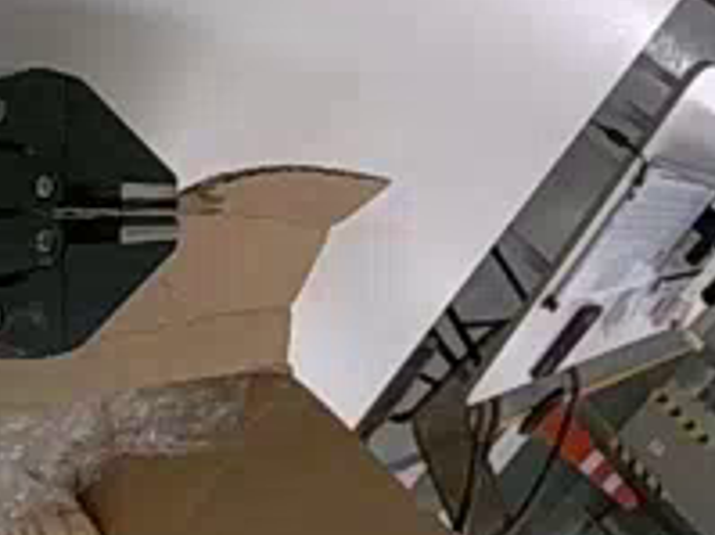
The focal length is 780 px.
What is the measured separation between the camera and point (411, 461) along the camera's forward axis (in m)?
3.758

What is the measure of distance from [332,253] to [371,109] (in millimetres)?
96

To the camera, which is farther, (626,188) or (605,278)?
(605,278)

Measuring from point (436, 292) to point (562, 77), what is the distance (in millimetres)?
179

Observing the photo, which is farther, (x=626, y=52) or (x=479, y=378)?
(x=479, y=378)

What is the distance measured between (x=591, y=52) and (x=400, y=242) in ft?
0.540

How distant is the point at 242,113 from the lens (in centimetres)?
33.2

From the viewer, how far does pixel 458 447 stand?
83.63 inches

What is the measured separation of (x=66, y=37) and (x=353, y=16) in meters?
0.116

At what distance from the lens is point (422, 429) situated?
2057 mm

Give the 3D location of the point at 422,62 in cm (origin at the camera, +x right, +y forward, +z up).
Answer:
(3.2, 37.5, 10.0)

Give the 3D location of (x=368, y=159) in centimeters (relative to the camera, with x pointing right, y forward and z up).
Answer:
(0.7, 40.3, 5.6)

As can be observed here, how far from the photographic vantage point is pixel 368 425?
6.036 ft

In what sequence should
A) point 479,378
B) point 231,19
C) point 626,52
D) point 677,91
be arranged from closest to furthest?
1. point 231,19
2. point 626,52
3. point 677,91
4. point 479,378

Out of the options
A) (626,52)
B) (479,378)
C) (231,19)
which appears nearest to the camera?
(231,19)

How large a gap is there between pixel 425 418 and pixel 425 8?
5.876 feet

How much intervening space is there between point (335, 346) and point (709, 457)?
25.349 feet

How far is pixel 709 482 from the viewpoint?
719.3 centimetres

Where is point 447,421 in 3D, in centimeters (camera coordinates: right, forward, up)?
(24.8, 211.2, -41.4)

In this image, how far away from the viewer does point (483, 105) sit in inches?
16.86

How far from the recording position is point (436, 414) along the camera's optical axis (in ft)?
6.823

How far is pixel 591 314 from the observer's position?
1.238 meters
